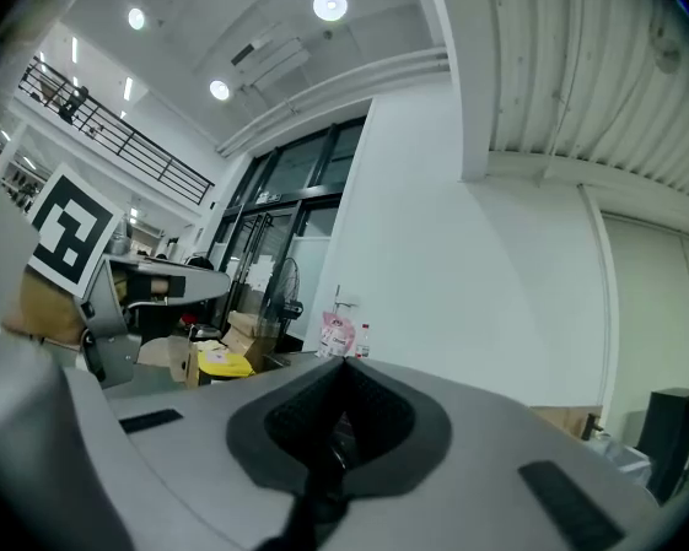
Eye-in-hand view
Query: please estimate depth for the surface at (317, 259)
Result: 217.5 cm
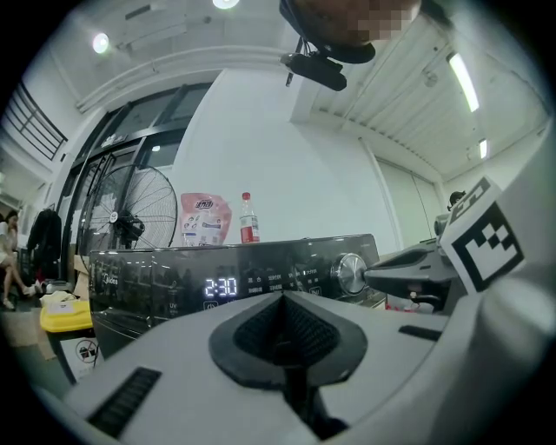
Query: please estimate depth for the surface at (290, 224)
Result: 101.9 cm
